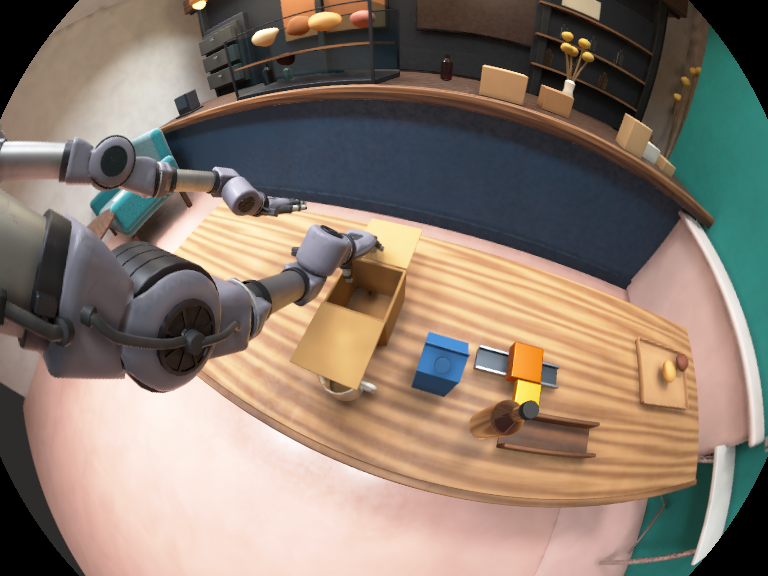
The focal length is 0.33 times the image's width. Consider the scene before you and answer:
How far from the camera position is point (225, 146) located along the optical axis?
2.08 meters

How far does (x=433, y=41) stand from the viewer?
1723 mm

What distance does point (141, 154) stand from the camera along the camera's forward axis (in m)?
1.91

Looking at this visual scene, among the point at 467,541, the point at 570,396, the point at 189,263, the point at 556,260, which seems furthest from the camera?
the point at 556,260

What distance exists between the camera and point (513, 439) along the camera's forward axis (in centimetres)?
49.2

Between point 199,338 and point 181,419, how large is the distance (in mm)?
1824

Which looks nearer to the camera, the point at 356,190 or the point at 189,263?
the point at 189,263

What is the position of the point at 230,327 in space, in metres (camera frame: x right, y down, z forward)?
(-0.116, 0.030, 0.166)

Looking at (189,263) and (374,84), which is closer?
(189,263)

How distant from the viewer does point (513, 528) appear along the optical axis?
79.0 cm

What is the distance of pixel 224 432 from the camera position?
1142 mm

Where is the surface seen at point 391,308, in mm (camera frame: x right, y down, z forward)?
(17, 47, 575)

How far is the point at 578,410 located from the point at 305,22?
2848 mm

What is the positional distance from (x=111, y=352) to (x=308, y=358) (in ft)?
1.46

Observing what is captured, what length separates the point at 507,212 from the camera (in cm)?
173.2

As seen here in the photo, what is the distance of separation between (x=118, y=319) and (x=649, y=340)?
1276 millimetres

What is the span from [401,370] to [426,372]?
17.0 cm

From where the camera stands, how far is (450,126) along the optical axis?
4.537ft

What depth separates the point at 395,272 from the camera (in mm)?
648

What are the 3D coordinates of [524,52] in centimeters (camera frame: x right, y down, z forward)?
(141.9, -237.8, 146.3)

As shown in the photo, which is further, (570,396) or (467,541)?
(467,541)

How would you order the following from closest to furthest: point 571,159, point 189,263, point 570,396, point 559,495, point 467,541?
point 189,263 → point 559,495 → point 570,396 → point 467,541 → point 571,159

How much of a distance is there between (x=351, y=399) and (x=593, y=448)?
712mm
